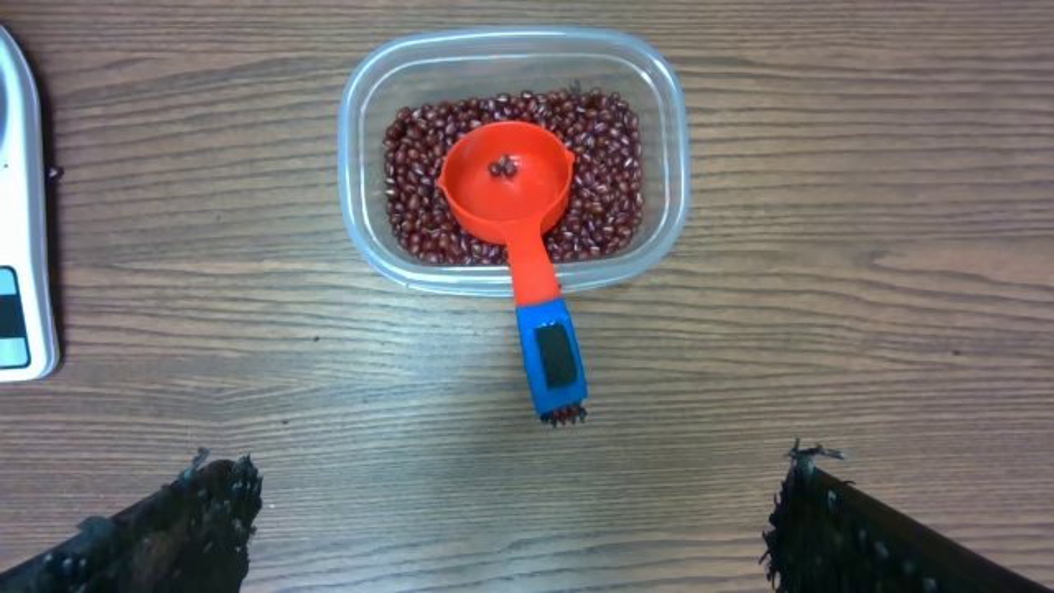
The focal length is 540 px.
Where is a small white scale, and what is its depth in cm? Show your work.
Location: (27, 323)
Edge pixels: (29, 71), (29, 379)
Size in the image = 379 - 71 = 308 px
Actual size ≈ 16.8 cm
Depth = focal length · actual size / size in the image = 540 · 16.8 / 308 = 29.5 cm
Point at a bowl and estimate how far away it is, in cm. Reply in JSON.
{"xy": [452, 66], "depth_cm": 25.4}
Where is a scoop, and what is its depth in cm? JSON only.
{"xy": [506, 208], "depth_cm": 26.7}
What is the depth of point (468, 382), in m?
0.311
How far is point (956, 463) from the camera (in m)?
0.322
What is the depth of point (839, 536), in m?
0.078
